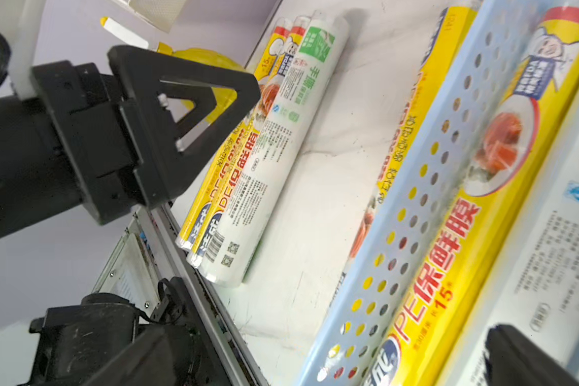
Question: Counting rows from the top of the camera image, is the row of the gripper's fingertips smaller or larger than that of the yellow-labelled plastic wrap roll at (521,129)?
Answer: larger

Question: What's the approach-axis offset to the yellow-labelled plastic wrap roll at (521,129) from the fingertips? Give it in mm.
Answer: 135mm

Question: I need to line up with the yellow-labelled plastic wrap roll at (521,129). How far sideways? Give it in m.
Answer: 0.121m to the right

